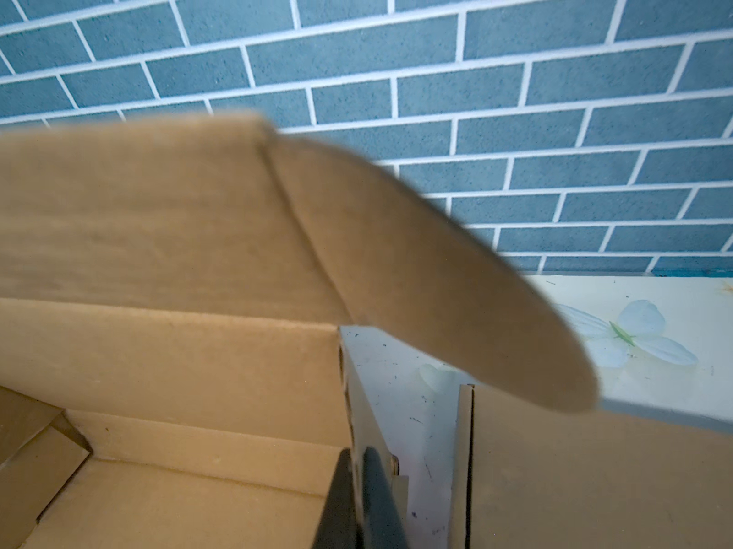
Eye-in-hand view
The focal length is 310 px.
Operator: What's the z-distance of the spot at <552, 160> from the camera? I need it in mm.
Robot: Around 351 mm.
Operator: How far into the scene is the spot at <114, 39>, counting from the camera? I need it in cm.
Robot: Around 34.2 cm.
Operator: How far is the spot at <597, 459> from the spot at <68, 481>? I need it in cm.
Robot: Around 39.2 cm.
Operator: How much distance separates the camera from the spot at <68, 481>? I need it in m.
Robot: Around 0.241 m.
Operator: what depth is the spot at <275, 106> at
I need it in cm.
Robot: Around 35.9 cm.
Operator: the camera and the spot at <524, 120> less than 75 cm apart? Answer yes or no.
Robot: Yes.
